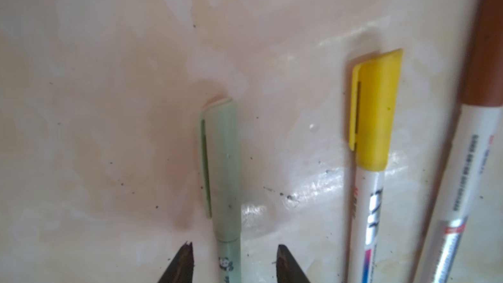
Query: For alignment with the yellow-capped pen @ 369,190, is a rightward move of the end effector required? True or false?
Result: True.
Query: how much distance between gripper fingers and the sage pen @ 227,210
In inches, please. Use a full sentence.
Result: Measured at the fingertips, my distance to the sage pen @ 227,210 is 0.8 in.
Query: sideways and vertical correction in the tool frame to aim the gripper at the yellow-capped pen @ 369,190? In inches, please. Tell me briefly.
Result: Move 2.3 in right and 1.1 in up.
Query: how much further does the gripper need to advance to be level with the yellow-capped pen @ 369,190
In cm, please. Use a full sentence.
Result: In the gripper's forward direction, the gap from the tips to the yellow-capped pen @ 369,190 measures 0.8 cm.
